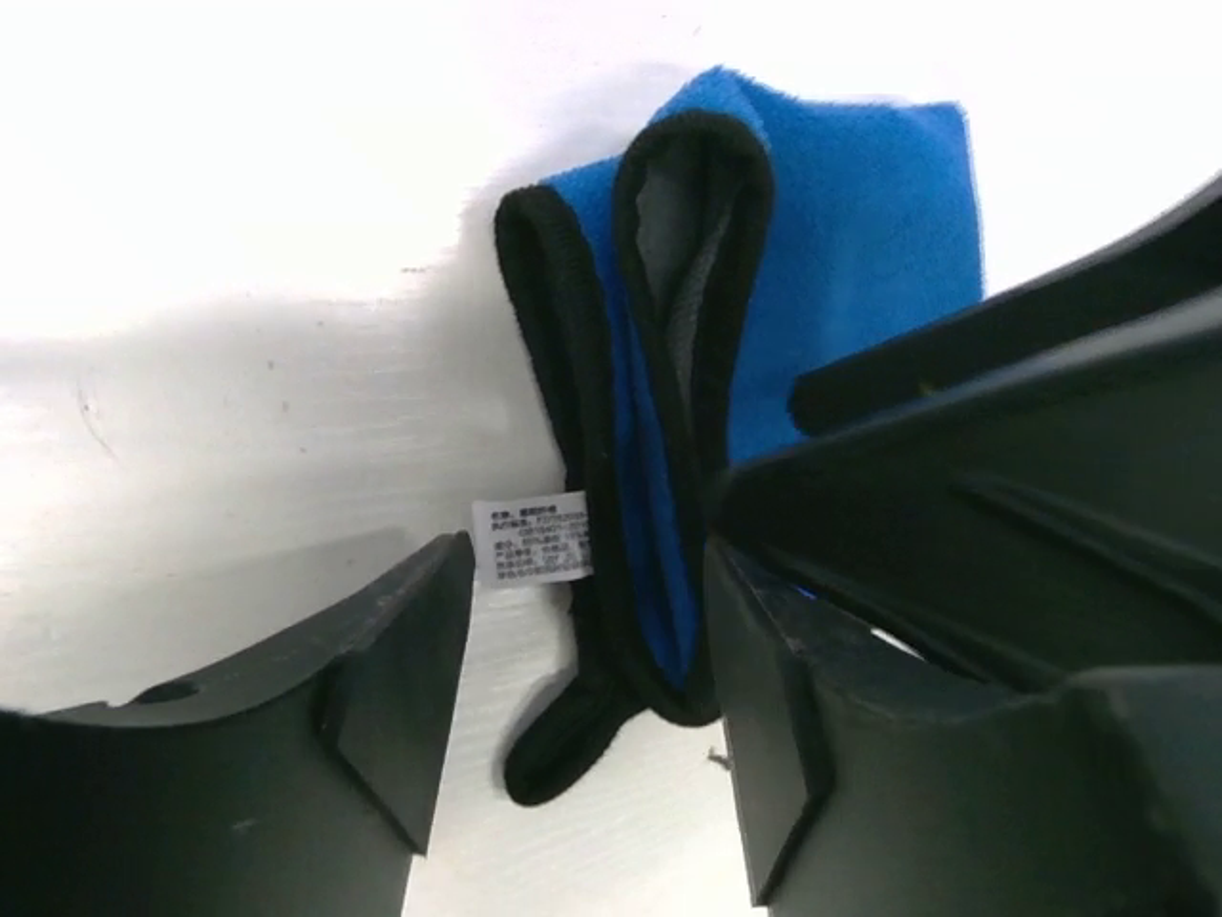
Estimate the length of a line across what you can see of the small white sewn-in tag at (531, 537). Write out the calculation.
Actual size ≈ 2.0 cm
Endpoints: (528, 498), (536, 584)
Size in the image = √((536 - 528)² + (584 - 498)²) = 86 px
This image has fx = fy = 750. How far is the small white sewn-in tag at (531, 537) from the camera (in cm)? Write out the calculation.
Distance = focal length · actual size / size in the image = 750 · 2.0 / 86 = 17.4 cm
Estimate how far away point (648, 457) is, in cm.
16.8
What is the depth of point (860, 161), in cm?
18.1
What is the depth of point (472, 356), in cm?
16.5
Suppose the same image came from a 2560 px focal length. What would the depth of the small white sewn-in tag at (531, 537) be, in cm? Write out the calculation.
Distance = focal length · actual size / size in the image = 2560 · 2.0 / 86 = 59.5 cm
